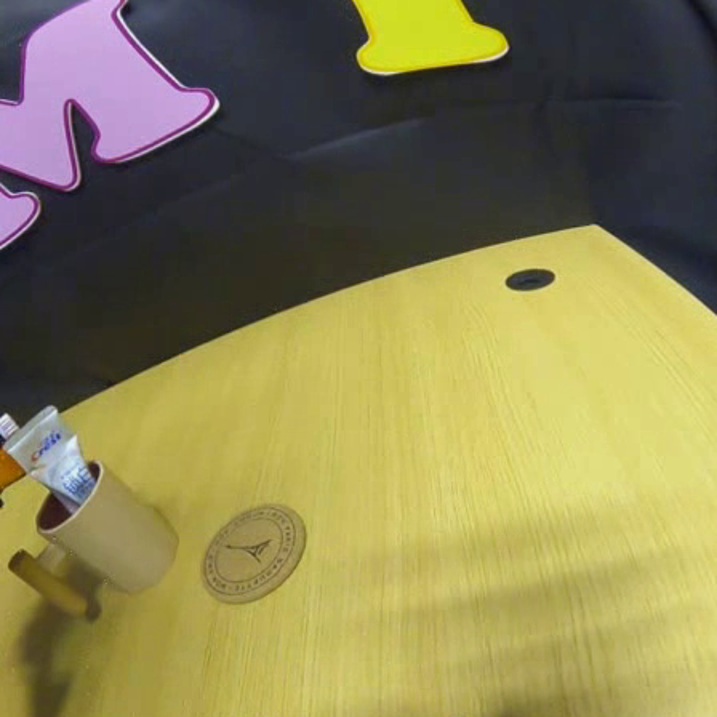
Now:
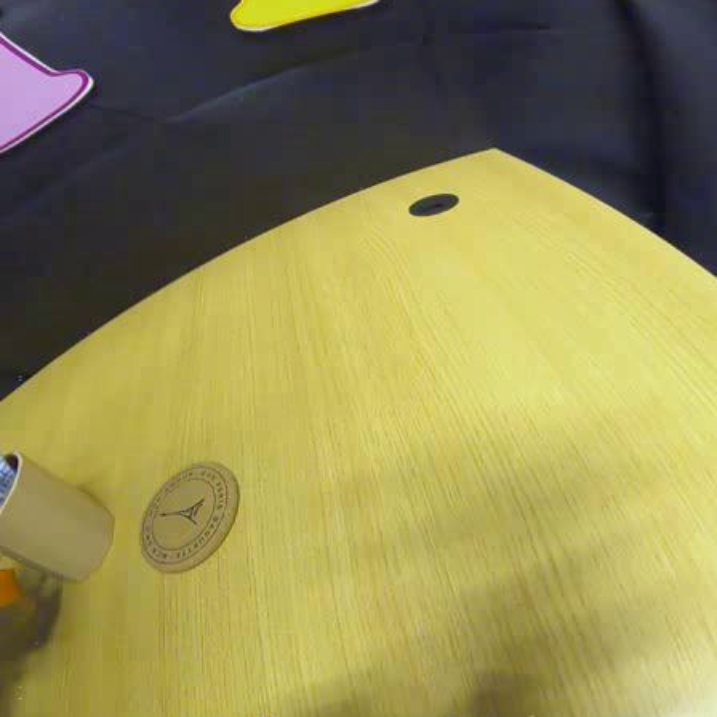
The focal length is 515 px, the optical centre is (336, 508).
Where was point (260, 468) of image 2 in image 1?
[328, 517]
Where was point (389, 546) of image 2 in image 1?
[440, 609]
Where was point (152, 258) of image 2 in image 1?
[253, 292]
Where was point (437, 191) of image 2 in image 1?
[535, 265]
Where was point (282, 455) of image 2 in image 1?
[353, 508]
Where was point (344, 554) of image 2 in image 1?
[397, 611]
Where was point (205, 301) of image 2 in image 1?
[298, 343]
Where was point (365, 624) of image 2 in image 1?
[404, 679]
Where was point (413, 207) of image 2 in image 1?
[510, 279]
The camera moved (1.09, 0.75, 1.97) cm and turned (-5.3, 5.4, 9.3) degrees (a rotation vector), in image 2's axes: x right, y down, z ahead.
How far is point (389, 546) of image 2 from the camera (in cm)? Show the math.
In image 1: (440, 609)
Lens distortion: too large to triangulate
Estimated depth ≈ 27.2 cm
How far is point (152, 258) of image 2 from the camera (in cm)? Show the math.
In image 1: (253, 292)
Lens distortion: too large to triangulate
Estimated depth ≈ 56.0 cm
